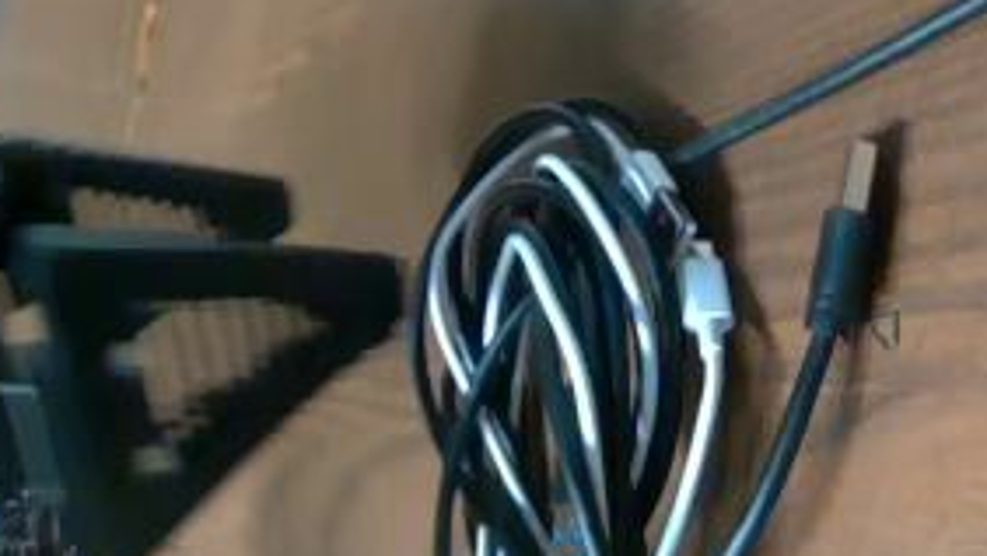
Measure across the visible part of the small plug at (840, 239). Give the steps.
Physical size ≈ 3.3 cm
Edges: (834, 334), (847, 156)
Apparent size = √((847 - 834)² + (334 - 156)²) = 178 px
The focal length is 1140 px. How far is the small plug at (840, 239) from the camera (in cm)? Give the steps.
Depth = focal length × physical size / apparent size = 1140 × 3.3 / 178 = 21.1 cm
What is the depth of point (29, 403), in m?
0.19
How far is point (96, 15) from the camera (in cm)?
99.7
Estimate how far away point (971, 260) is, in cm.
18.3
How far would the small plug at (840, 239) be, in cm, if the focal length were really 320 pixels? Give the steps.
Depth = focal length × physical size / apparent size = 320 × 3.3 / 178 = 5.9 cm
